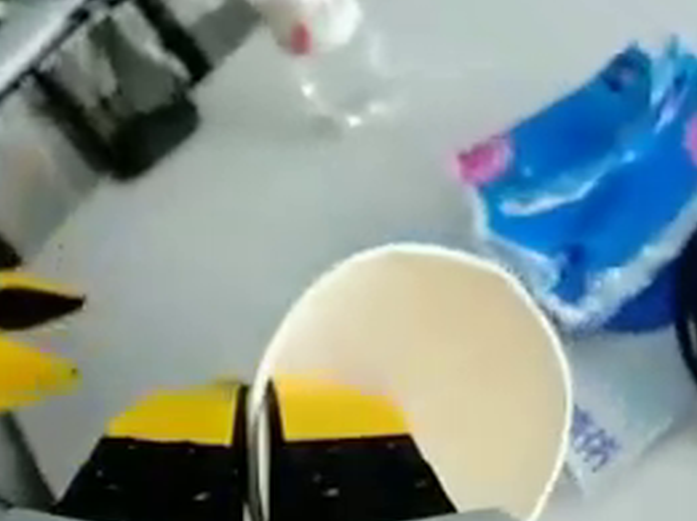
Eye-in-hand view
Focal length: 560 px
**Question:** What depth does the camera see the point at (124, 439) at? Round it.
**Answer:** The distance between the lens and the point at (124, 439) is 8 cm.

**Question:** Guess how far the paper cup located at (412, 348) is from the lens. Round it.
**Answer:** The range from the camera to the paper cup located at (412, 348) is 13 cm.

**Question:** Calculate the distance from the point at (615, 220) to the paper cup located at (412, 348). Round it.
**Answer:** The point at (615, 220) and the paper cup located at (412, 348) are 13 cm apart.

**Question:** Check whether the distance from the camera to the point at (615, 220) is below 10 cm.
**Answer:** no

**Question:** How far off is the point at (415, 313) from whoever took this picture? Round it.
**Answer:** By my estimate, the point at (415, 313) is 13 cm from the camera.

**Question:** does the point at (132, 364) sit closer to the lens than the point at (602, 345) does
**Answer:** no

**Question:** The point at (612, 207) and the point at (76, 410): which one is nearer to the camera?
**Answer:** Checking the point at (612, 207) against the point at (76, 410), the one with less depth is the point at (612, 207).

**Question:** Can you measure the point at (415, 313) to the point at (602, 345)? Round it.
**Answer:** The distance separating the point at (415, 313) and the point at (602, 345) is roughly 11 cm.

